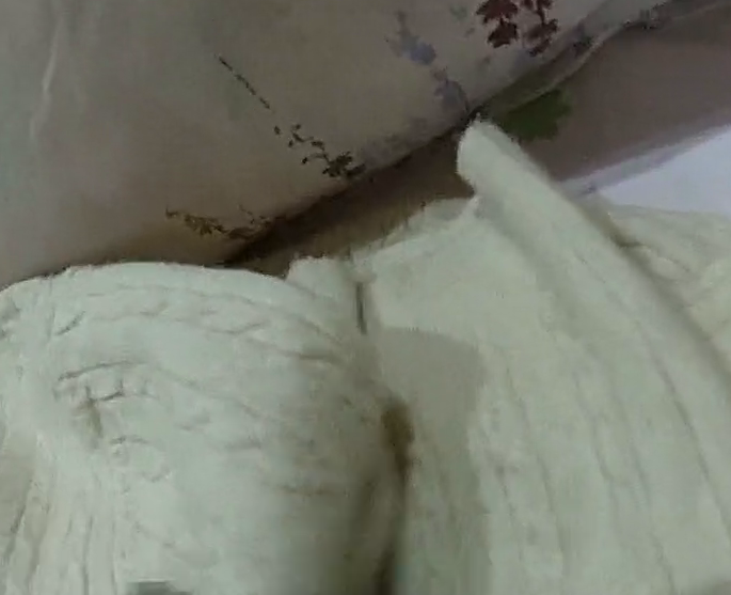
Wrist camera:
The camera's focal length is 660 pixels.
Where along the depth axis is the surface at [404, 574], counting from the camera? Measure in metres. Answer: I'd estimate 0.112 metres.
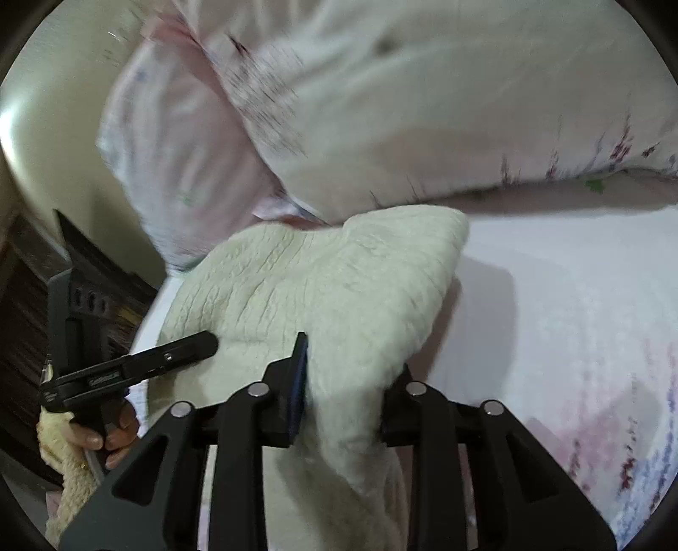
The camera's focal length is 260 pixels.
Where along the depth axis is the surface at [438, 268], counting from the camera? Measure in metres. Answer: I'd estimate 0.096 metres.
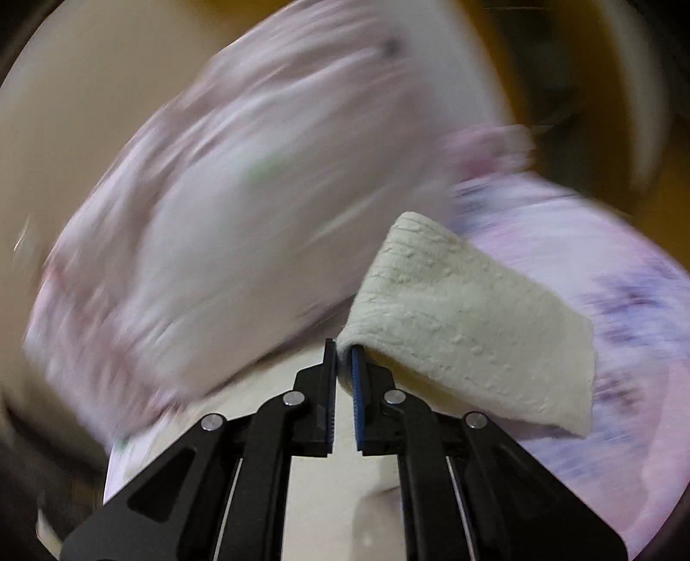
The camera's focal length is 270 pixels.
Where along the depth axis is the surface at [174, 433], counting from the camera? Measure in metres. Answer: I'd estimate 0.322 metres.
